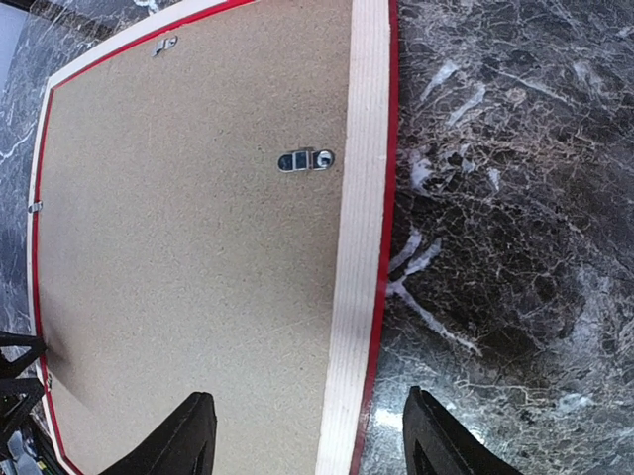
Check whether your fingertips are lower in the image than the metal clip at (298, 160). Yes
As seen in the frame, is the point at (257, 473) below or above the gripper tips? Below
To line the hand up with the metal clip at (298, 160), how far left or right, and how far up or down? Left 0.5cm / up 5.7cm
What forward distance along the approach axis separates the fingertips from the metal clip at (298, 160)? About 7.6cm
